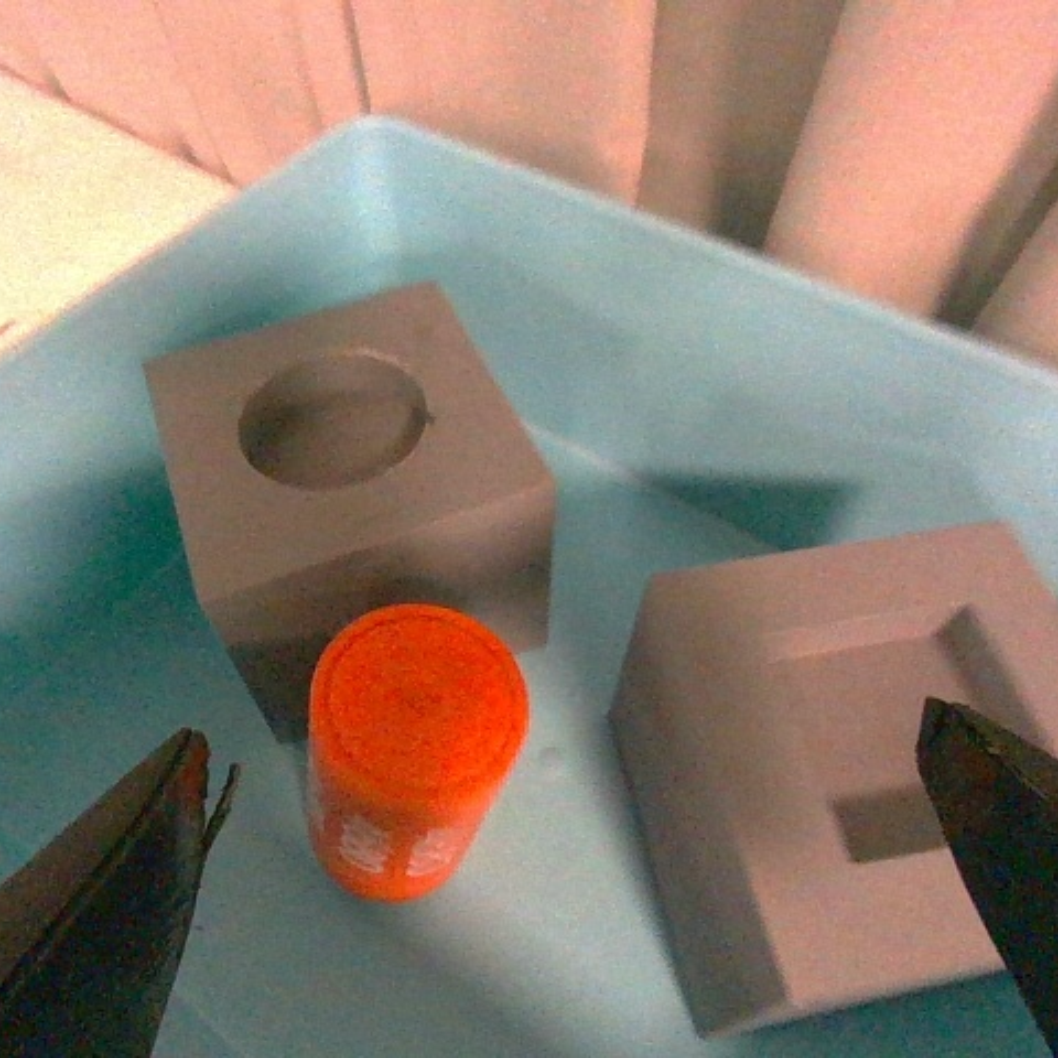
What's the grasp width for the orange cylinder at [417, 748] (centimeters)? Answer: approx. 4.1 cm
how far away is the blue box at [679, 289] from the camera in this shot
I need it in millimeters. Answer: approx. 260 mm
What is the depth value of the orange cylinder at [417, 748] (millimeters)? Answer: approx. 170 mm
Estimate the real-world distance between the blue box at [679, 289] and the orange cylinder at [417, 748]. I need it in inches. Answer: approx. 6.4 in
